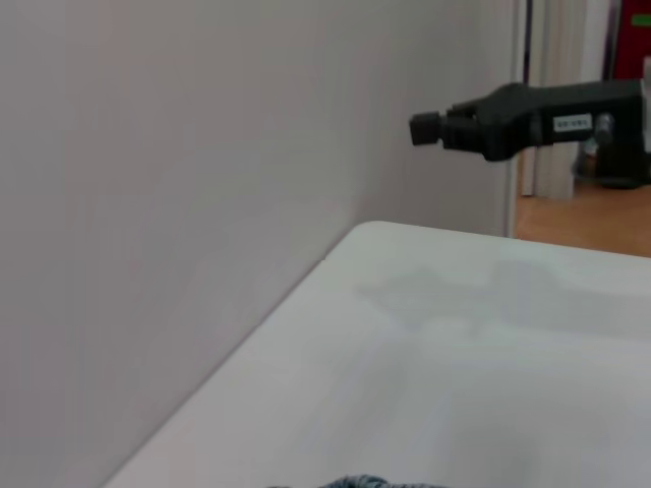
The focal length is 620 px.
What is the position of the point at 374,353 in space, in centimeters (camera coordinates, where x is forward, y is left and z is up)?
(56.8, -5.0, -9.8)

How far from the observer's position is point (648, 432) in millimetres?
461

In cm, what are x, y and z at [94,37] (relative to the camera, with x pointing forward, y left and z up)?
(38.1, 13.8, 12.8)

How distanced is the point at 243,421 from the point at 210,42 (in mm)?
304

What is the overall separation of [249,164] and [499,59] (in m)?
0.70

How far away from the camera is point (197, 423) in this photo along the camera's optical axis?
1.707 feet

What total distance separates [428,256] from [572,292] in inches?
5.97

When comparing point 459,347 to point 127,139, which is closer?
point 127,139

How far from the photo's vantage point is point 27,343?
1.256ft

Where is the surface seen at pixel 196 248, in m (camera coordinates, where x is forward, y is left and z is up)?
(0.502, 0.099, -0.002)

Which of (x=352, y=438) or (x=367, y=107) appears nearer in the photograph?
(x=352, y=438)

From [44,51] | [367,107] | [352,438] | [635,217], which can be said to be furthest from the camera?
[635,217]

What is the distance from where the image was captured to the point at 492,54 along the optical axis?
104.1cm

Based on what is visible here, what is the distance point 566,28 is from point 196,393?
5.682 feet

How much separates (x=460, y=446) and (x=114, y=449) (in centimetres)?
26.1

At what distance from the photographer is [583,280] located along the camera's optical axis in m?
0.62

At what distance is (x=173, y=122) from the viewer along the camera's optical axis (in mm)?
452

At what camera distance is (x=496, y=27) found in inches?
40.68

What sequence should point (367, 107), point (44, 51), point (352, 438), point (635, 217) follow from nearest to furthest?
point (44, 51)
point (352, 438)
point (367, 107)
point (635, 217)

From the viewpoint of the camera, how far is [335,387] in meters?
0.54

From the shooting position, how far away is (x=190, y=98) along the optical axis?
0.46m

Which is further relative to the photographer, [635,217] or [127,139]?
[635,217]

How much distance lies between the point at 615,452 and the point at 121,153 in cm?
40.6
